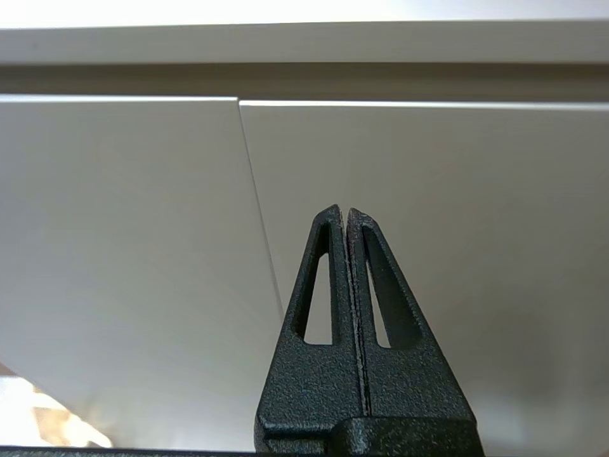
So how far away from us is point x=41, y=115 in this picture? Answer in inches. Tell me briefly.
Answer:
The camera is separated from point x=41, y=115 by 12.0 in.
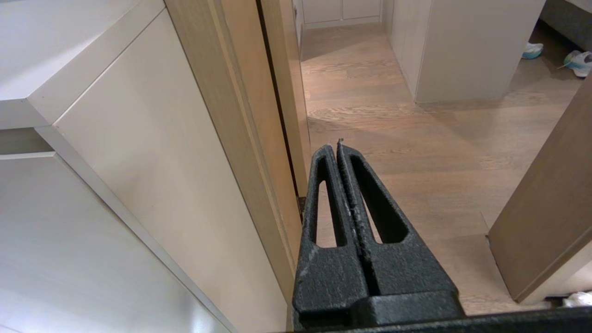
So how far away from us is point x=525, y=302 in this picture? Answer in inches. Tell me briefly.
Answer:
The camera is separated from point x=525, y=302 by 34.6 in.
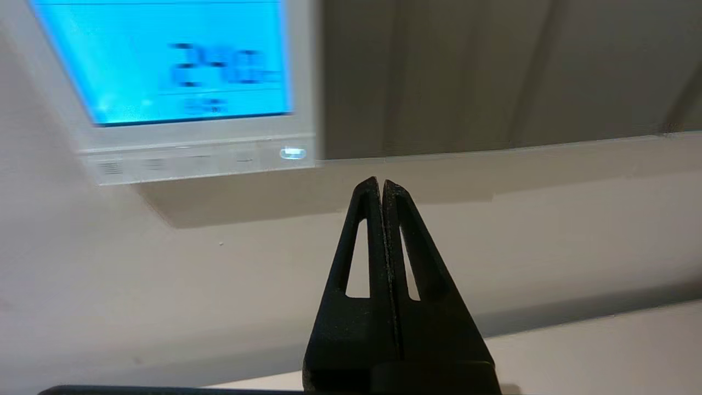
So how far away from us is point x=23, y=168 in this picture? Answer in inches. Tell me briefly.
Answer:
The camera is separated from point x=23, y=168 by 5.7 in.
